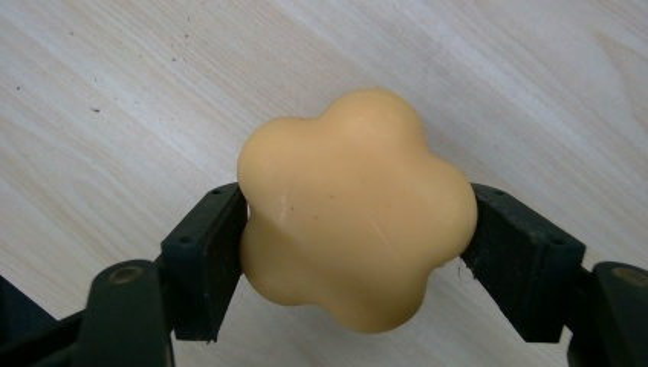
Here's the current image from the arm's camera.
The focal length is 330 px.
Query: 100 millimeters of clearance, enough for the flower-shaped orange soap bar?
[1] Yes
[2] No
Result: 1
